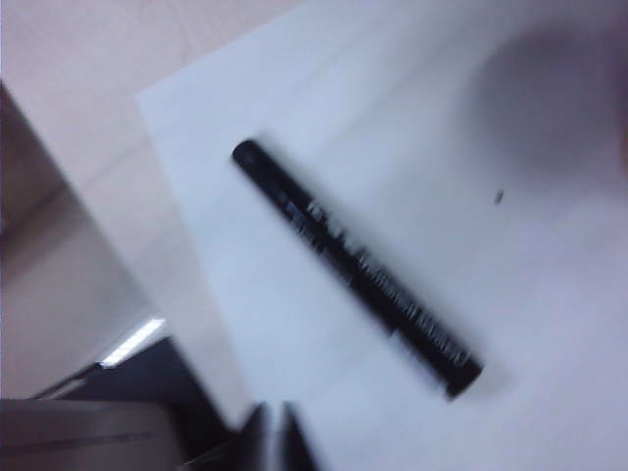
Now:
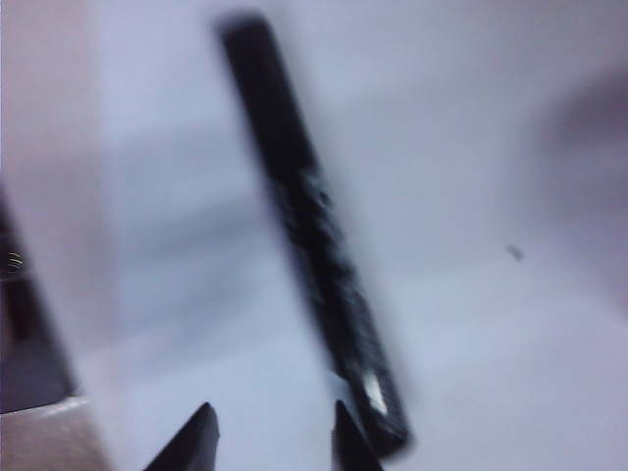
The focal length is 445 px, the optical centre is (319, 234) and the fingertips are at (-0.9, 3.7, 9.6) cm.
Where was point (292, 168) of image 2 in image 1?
[302, 208]
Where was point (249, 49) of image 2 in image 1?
[248, 156]
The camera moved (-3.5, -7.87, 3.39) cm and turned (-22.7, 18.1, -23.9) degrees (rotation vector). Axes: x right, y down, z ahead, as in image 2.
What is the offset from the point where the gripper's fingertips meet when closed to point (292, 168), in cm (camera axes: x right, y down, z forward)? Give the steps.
Same point in image 1: (302, 208)
Lens distortion: small
Without the rotation = (302, 208) rotated by (22.7, -18.1, 23.9) degrees = (203, -26)
Shift in y = -26 - 168 = -194 px
Pixels from centre = -26 - 234 = -260 px
Depth = (focal length · move down - pixels from centre · move ahead) / shift = (445 · (-7.87) - (-260) · 3.39) / (-194) = (-3502.15 - (-881.4)) / (-194) = -2620.75 / (-194) = 13.5 cm
Right of the camera = (x - centre x) · depth / focal length = (292 - 319) · 13.5 / 445 = -0.8 cm
Down from the camera = (y - centre y) · depth / focal length = (168 - 234) · 13.5 / 445 = -2.0 cm
From the fingertips = (right, down, depth) - fingertips = (-0.8, -2.0, 13.5) - (-0.9, 3.7, 9.6) = (0.1, -5.7, 3.9) cm
Between the fingers? no
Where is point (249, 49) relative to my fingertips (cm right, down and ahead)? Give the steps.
Same point in image 1: (248, 156)
Lens distortion: small
Without the rotation = (248, 156) rotated by (22.7, -18.1, 23.9) degrees = (159, -134)
Shift in y = -134 - 49 = -183 px
Pixels from centre = -134 - 234 = -368 px
Depth = (focal length · move down - pixels from centre · move ahead) / shift = (445 · (-7.87) - (-368) · 3.39) / (-183) = (-3502.15 - (-1247.52)) / (-183) = -2254.63 / (-183) = 12.3 cm
Right of the camera = (x - centre x) · depth / focal length = (249 - 319) · 12.3 / 445 = -1.9 cm
Down from the camera = (y - centre y) · depth / focal length = (49 - 234) · 12.3 / 445 = -5.1 cm
From the fingertips = (right, down, depth) - fingertips = (-1.9, -5.1, 12.3) - (-0.9, 3.7, 9.6) = (-1.0, -8.8, 2.7) cm
Between the fingers? no
